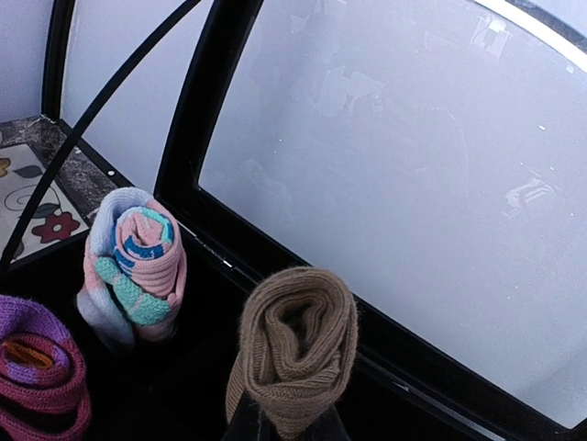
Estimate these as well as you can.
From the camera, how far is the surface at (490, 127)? 15.5 centimetres.
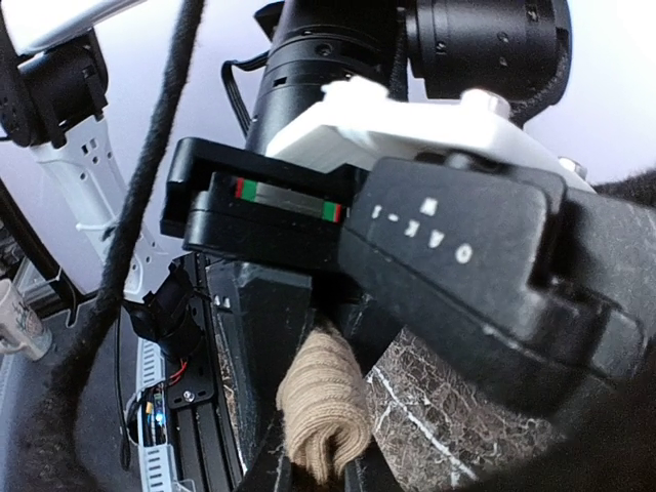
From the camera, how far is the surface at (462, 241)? 3.4 centimetres.
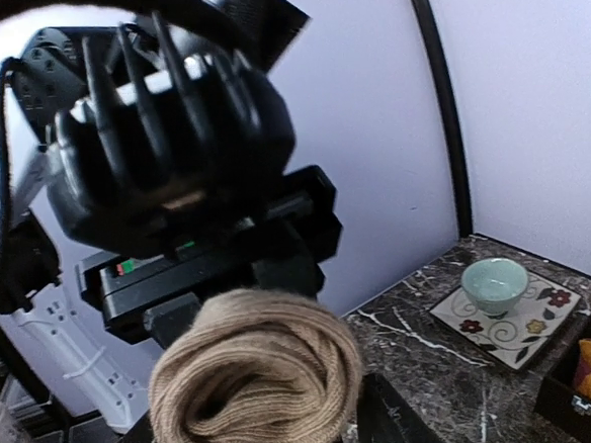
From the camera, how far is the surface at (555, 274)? 53.6 centimetres.
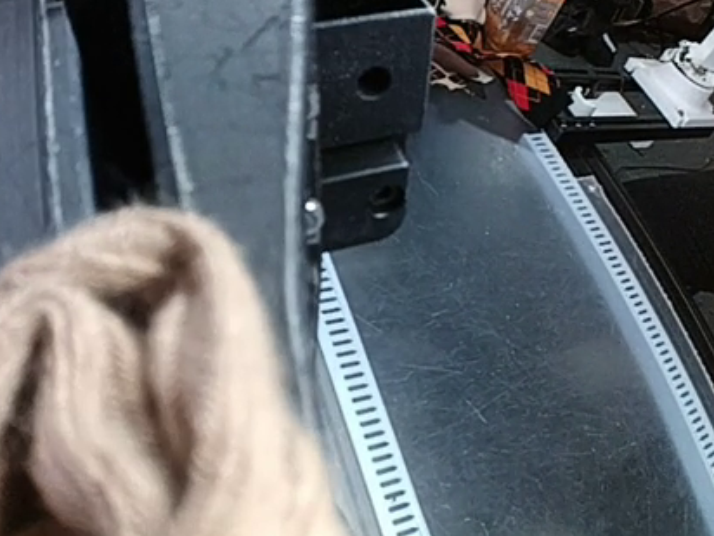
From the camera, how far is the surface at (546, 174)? 73.4 centimetres.
